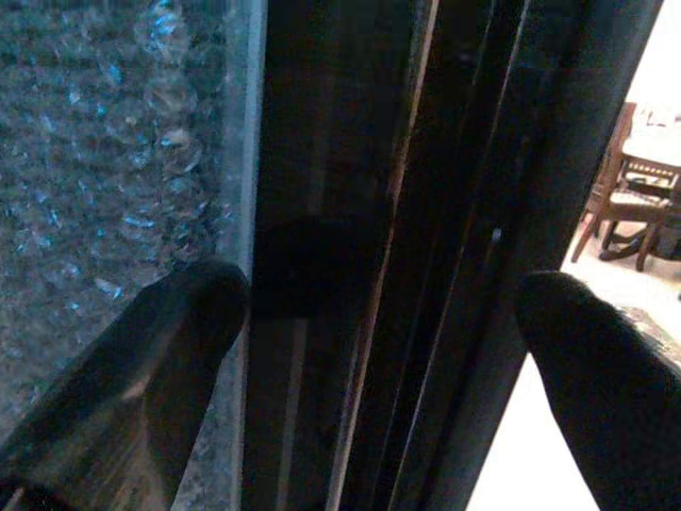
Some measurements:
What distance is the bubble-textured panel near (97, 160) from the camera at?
Somewhere near 0.094 metres.
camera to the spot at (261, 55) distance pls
It's 0.086 metres away.
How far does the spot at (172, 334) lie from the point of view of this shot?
Roughly 0.065 metres from the viewpoint.
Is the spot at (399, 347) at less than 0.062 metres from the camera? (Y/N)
N
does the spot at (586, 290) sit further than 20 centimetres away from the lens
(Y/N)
N
